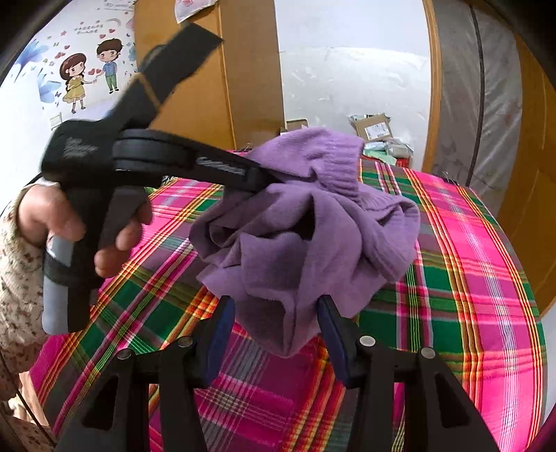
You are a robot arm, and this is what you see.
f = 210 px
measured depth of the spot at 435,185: 39.8 centimeters
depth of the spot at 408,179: 42.2 centimeters
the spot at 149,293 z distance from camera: 22.9 centimeters
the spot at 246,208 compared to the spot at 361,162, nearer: the spot at 246,208
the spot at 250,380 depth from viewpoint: 15.2 centimeters
